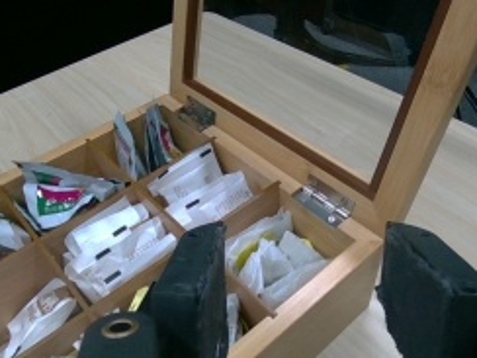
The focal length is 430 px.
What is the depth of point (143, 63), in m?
0.550
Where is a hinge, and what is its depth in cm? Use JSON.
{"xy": [327, 202], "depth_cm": 27.0}
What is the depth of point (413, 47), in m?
0.213
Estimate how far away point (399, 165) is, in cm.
22.9
